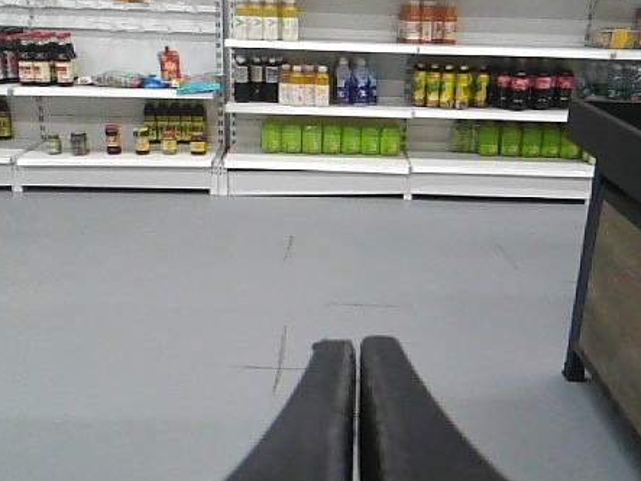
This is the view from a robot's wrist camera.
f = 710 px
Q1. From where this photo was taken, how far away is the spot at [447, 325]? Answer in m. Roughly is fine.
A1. 2.23 m

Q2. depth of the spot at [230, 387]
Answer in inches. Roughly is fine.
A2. 74 in

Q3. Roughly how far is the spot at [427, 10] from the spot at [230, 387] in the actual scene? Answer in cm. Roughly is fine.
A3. 217 cm

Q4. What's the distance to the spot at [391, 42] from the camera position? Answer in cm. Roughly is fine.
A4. 353 cm

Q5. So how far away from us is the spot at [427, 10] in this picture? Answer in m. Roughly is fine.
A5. 3.32 m

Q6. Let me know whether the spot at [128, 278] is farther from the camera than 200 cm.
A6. yep

